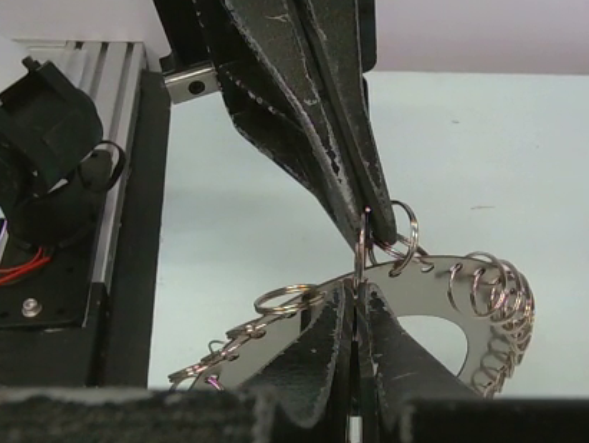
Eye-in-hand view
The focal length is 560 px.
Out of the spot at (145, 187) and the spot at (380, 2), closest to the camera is the spot at (145, 187).
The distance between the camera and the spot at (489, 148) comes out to 24.6 inches.
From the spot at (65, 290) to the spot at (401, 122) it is 15.5 inches.
